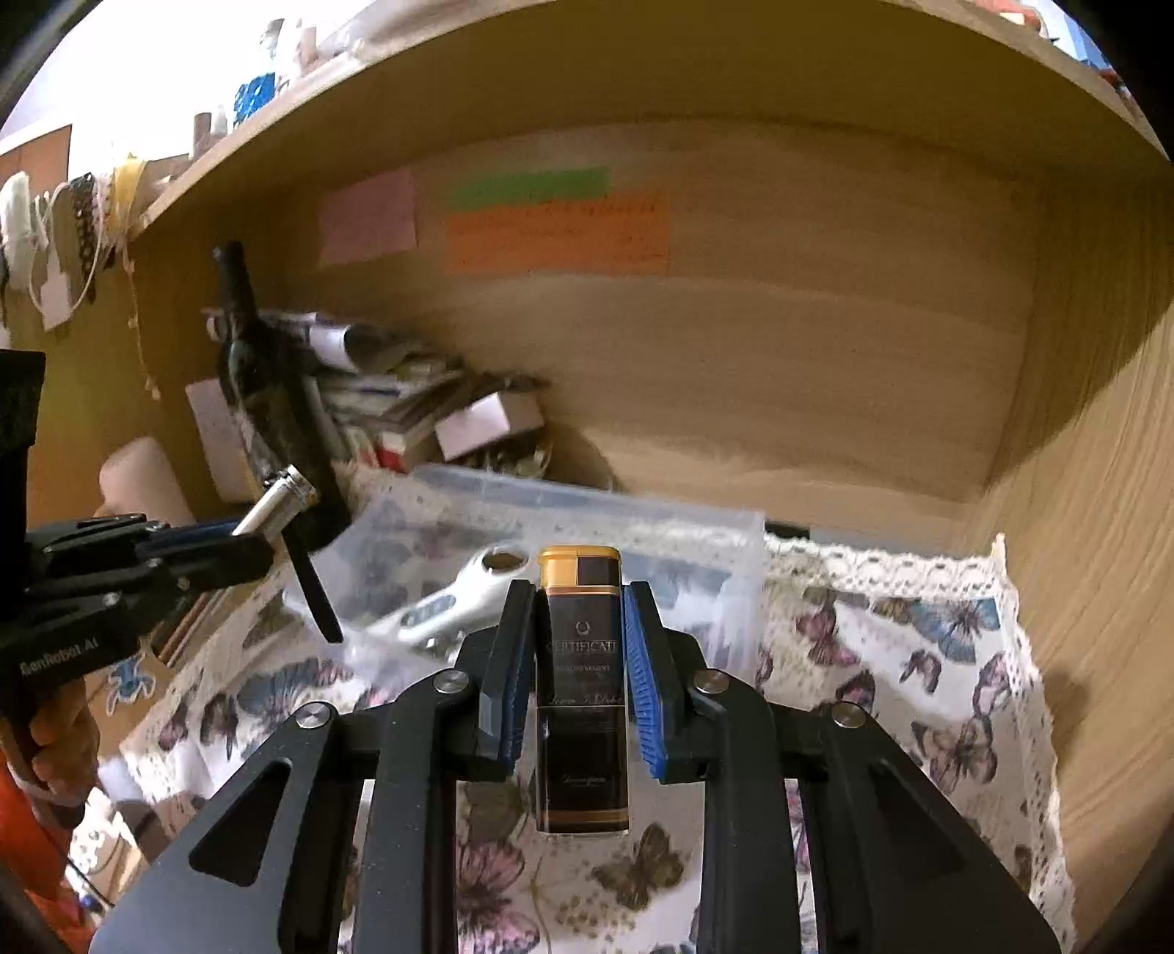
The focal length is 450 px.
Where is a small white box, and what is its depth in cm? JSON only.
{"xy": [499, 415], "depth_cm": 36.1}
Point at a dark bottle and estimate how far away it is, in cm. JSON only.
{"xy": [580, 634], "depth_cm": 11.1}
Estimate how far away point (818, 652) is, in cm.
25.3
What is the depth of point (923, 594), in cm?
26.6
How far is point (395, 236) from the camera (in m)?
0.375
